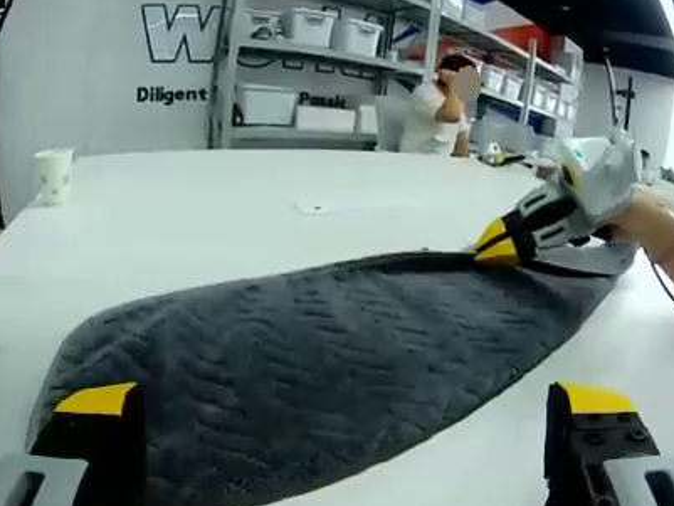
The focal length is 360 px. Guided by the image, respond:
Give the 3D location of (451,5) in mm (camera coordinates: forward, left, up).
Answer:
(2411, -987, 2111)

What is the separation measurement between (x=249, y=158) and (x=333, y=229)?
20.66 inches

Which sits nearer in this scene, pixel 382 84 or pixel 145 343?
pixel 145 343

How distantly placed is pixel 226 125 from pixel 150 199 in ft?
5.476

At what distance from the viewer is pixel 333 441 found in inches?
6.47

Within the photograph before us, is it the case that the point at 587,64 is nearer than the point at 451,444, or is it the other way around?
the point at 451,444

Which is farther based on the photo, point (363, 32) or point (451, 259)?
point (363, 32)

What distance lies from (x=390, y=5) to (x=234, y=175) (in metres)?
2.688

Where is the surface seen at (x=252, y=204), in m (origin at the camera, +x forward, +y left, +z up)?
(0.540, 0.131, 0.075)

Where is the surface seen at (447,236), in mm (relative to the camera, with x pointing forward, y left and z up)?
(497, -160, 23)

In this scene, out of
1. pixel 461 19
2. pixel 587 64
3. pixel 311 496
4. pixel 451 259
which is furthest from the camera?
pixel 587 64

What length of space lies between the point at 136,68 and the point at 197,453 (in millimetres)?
2710

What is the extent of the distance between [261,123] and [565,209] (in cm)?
230.8

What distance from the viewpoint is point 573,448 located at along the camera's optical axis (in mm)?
67

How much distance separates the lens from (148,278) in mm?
302

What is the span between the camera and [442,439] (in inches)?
6.98

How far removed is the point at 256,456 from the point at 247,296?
0.489 ft

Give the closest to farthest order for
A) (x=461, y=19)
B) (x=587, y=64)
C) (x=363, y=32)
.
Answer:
(x=363, y=32) < (x=461, y=19) < (x=587, y=64)

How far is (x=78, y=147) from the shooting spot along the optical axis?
198.7 cm

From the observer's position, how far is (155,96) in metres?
2.171

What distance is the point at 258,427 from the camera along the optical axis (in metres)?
0.164

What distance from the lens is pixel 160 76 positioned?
212.9 cm

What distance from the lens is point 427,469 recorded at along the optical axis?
0.158 m
